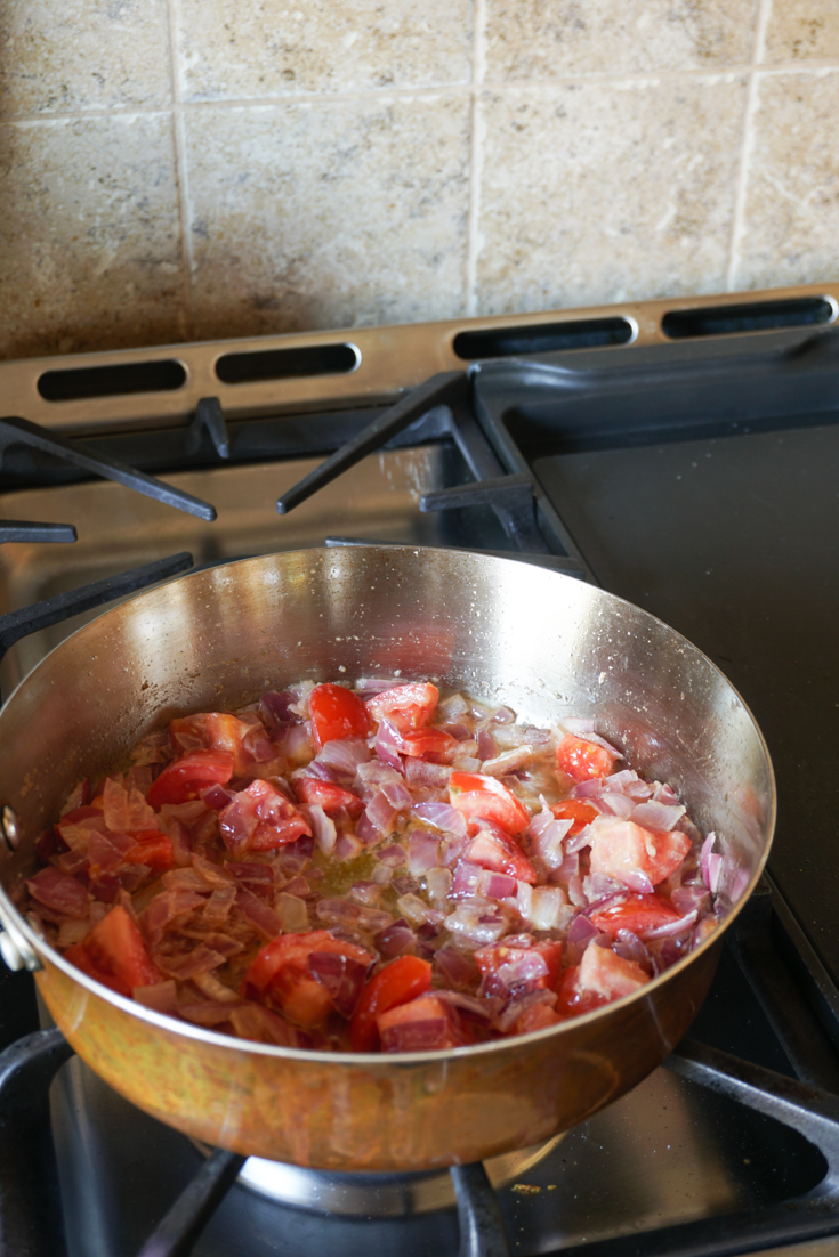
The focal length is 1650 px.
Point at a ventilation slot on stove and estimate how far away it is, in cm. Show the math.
Pixel: (542, 338)
Endpoints: (452, 347), (634, 329)
Size in pixels = sqrt((634 - 452)^2 + (347 - 329)^2) = 183 px
True size: about 9.7 cm
Depth = focal length * true size / size in pixels = 1650 * 9.7 / 183 = 87.5 cm
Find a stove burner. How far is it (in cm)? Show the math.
Pixel: (377, 1185)
Endpoints: (206, 1156), (555, 1148)
Size in pixels = sqrt((555 - 206)^2 + (1156 - 1148)^2) = 349 px
True size: about 10.8 cm
Depth = focal length * true size / size in pixels = 1650 * 10.8 / 349 = 51.1 cm
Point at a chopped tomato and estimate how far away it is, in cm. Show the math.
Pixel: (295, 975)
Endpoints: (247, 998), (355, 946)
Size in pixels = sqrt((355 - 247)^2 + (998 - 946)^2) = 120 px
True size: about 3.9 cm
Depth = focal length * true size / size in pixels = 1650 * 3.9 / 120 = 53.6 cm
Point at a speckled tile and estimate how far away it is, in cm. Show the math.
Pixel: (328, 213)
Endpoints: (194, 236), (466, 188)
Size in pixels = sqrt((466 - 194)^2 + (236 - 188)^2) = 276 px
True size: about 13.6 cm
Depth = focal length * true size / size in pixels = 1650 * 13.6 / 276 = 81.3 cm
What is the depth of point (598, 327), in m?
0.872
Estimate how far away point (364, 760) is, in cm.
64.8
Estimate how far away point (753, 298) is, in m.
0.884
